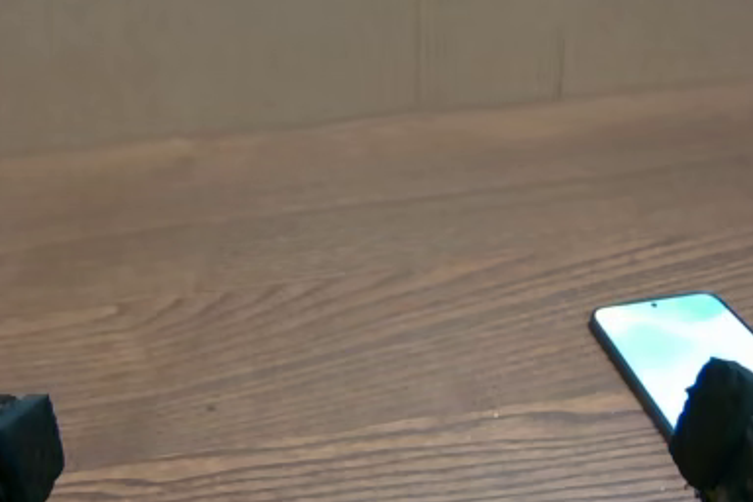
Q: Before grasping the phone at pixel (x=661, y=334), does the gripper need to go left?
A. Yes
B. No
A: B
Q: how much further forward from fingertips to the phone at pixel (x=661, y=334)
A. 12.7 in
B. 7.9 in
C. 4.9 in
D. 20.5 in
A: B
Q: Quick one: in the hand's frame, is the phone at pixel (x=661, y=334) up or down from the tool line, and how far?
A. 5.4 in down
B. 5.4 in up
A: A
